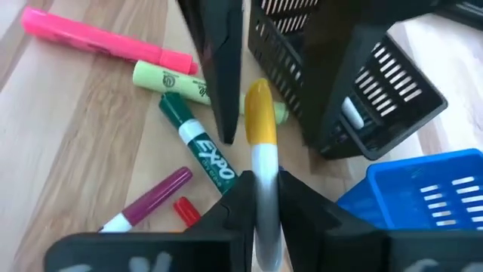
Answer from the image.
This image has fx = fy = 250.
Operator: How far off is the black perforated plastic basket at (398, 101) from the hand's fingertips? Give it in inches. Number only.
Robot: 7.2
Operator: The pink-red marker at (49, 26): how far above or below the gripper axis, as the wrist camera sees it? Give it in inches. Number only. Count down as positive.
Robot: -2.7
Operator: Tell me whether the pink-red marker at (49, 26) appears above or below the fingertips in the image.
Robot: above
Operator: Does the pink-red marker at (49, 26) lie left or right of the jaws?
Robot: left
